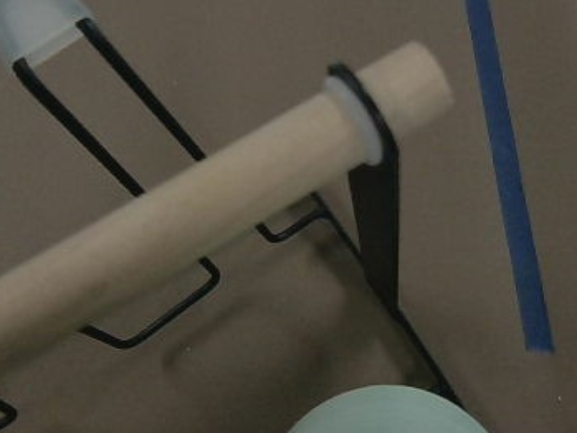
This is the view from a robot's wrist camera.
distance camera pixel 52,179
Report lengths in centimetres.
32.5
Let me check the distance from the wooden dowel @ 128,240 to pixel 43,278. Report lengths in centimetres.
1.4
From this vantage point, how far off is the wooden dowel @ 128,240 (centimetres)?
12.5
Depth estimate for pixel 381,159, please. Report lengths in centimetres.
13.4
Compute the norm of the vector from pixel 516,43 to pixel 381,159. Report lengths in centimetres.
21.5
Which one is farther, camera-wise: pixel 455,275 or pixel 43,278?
pixel 455,275
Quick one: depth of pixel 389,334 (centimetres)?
29.1
